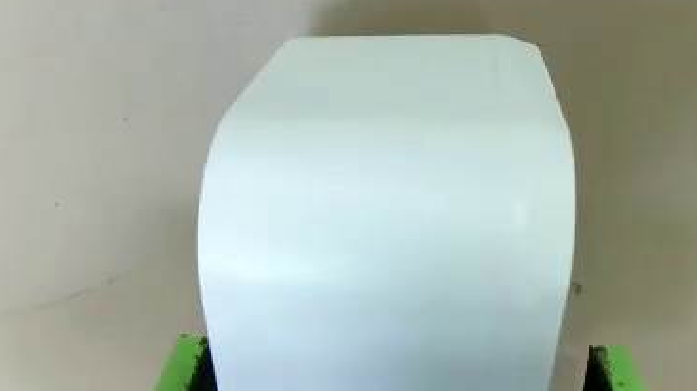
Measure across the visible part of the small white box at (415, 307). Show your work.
True span: about 5.1 cm
Opposite edges: (202, 307), (565, 307)
Span in pixels = 565 - 202 = 363 px
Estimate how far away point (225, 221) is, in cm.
9.0
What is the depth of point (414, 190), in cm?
8.8
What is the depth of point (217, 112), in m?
0.153
